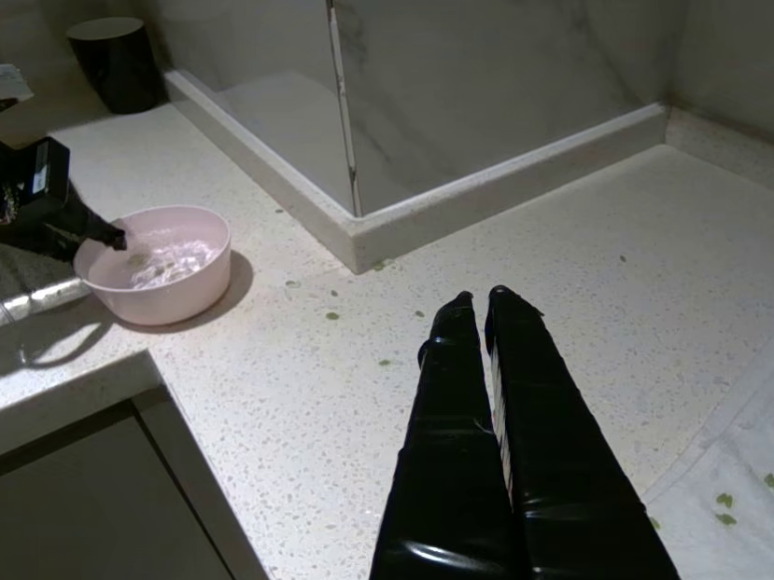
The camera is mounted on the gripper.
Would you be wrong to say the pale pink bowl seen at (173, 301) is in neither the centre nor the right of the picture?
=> no
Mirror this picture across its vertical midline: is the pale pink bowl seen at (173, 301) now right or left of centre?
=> right
